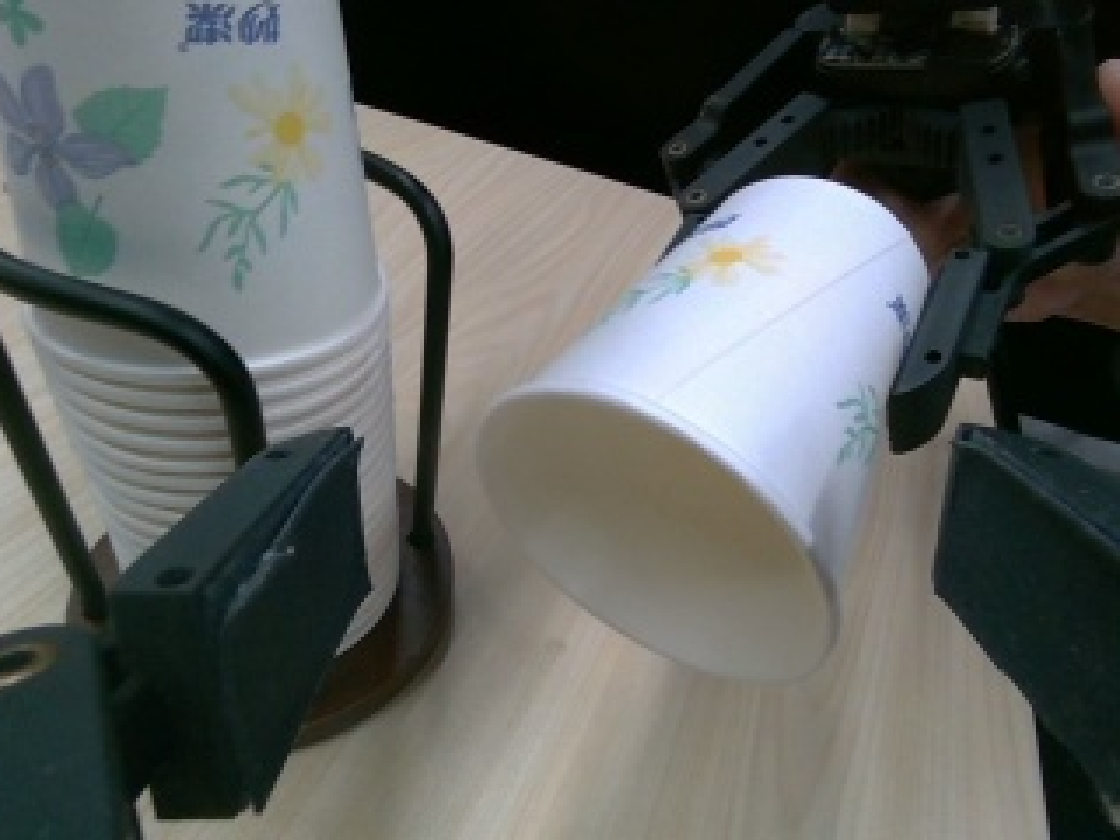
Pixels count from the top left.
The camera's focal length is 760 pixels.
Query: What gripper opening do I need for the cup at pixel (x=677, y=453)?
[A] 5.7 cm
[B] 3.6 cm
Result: A
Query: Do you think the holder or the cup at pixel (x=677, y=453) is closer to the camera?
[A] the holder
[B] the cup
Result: B
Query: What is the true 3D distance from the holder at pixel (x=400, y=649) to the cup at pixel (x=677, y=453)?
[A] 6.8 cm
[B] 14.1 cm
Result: B
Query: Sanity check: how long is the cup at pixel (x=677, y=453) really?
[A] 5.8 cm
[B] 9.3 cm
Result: B
